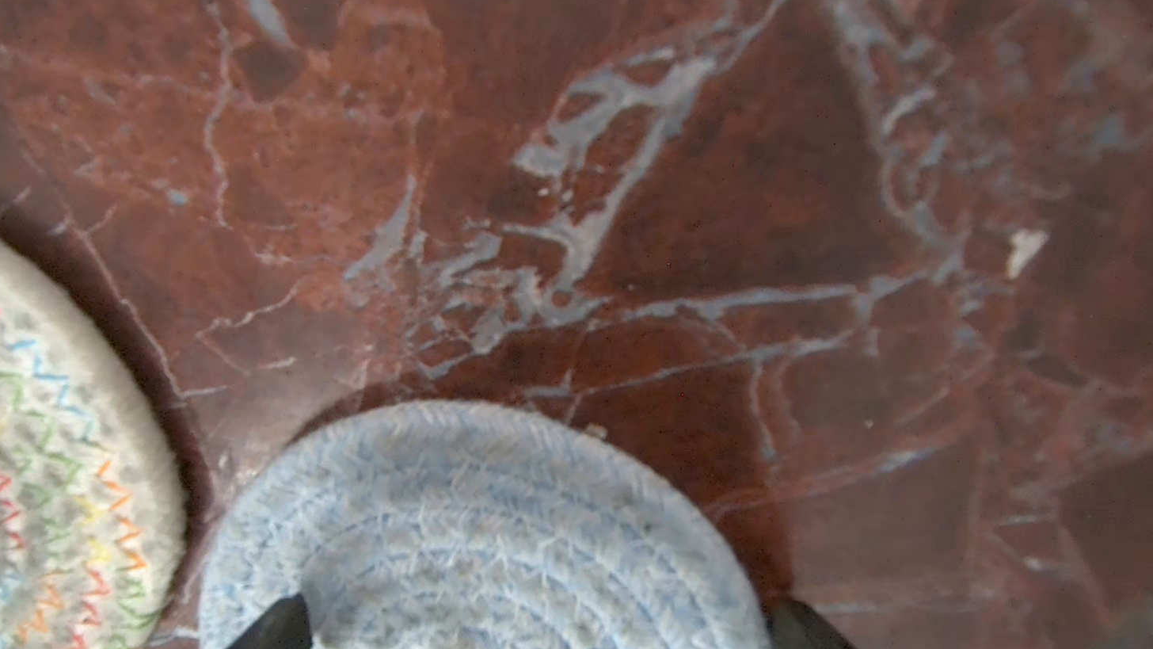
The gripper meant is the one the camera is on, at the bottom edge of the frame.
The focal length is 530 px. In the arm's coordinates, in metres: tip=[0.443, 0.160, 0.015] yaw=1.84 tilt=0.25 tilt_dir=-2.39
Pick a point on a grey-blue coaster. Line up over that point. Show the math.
Grey-blue coaster: at (489, 582)
Where the gripper would land: (536, 624)
Offset right in the picture ≈ -0.008 m
Offset up in the picture ≈ 0.008 m
Picture right, in the arm's axes = (cos(yaw), sin(yaw)) = (cos(1.84), sin(1.84)) = (-0.266, 0.964)
Picture up, in the arm's axes = (-sin(yaw), cos(yaw)) = (-0.964, -0.266)
Move = offset right × picture right + offset up × picture up = -0.008 × (-0.266, 0.964) + 0.008 × (-0.964, -0.266) = (-0.006, -0.010) m
Target = tip + move = (0.443, 0.160) + (-0.006, -0.010) = (0.437, 0.150) m
Length of the move = √((-0.006)² + (-0.010)²) = 0.012 m
Already lined up (within 0.02 m)? 0.012 < 0.02, so yes
